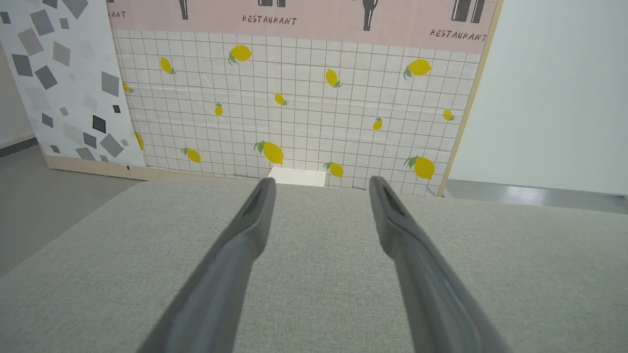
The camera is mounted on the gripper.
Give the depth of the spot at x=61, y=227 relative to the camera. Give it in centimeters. Roughly 81.6 centimeters
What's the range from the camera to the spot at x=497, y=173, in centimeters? Roughly 110.5 centimeters
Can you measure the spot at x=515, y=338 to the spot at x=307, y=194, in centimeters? Roughly 30.9 centimeters
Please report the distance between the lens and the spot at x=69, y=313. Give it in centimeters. Roughly 21.1 centimeters
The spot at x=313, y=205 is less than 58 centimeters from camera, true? Yes
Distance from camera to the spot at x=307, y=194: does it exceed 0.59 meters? No
